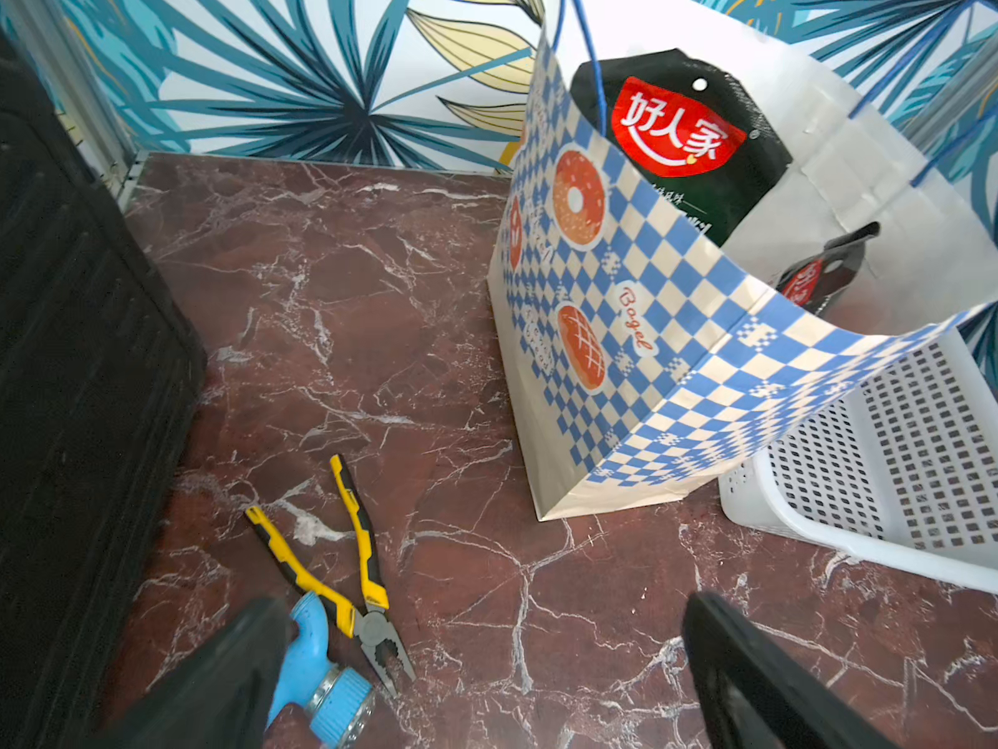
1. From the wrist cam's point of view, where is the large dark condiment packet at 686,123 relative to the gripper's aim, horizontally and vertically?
Right 163 mm and up 103 mm
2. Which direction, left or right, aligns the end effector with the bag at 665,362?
Right
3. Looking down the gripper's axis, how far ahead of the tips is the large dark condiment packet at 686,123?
Approximately 322 mm
